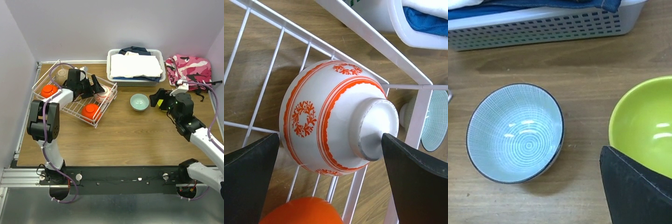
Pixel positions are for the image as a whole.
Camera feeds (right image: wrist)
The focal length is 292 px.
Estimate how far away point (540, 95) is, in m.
0.33
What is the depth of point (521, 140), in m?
0.34
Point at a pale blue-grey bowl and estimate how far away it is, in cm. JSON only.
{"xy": [515, 132], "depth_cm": 35.1}
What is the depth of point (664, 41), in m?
0.35
